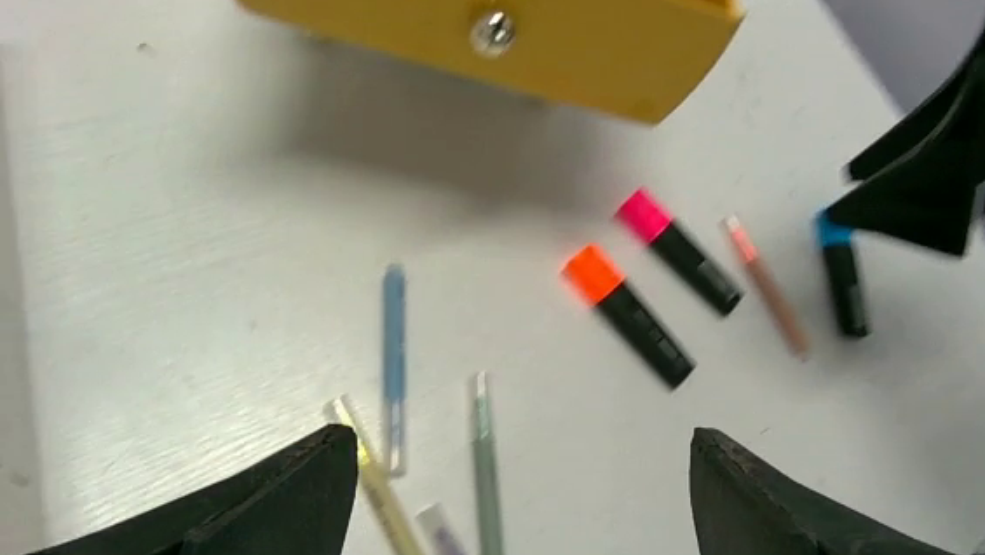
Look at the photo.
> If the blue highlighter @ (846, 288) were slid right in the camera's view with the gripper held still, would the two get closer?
no
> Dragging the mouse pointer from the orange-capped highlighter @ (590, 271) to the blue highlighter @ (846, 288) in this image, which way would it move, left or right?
right
